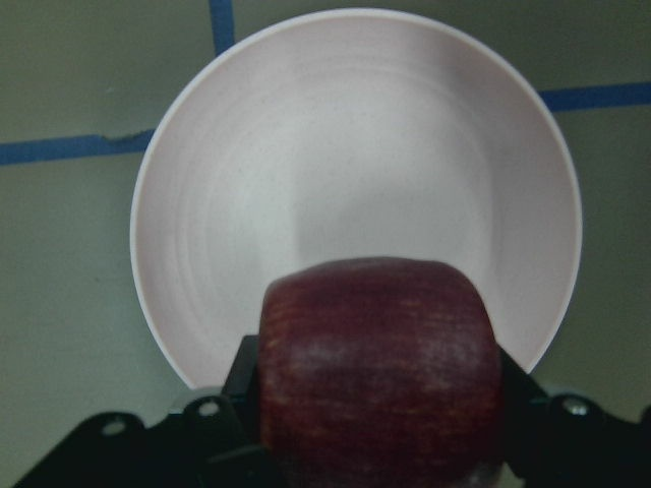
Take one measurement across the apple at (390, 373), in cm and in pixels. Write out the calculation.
Real size ≈ 6.3 cm
Opposite edges: (258, 373), (500, 373)
Size in the image = 500 - 258 = 242 px
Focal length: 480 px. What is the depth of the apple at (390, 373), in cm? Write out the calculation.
Distance = focal length * real size / size in the image = 480 * 6.3 / 242 = 12.5 cm
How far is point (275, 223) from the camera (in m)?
0.224
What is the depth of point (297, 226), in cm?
22.5
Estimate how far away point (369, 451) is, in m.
0.114
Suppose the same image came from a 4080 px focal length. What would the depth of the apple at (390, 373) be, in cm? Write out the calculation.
Distance = focal length * real size / size in the image = 4080 * 6.3 / 242 = 106.2 cm
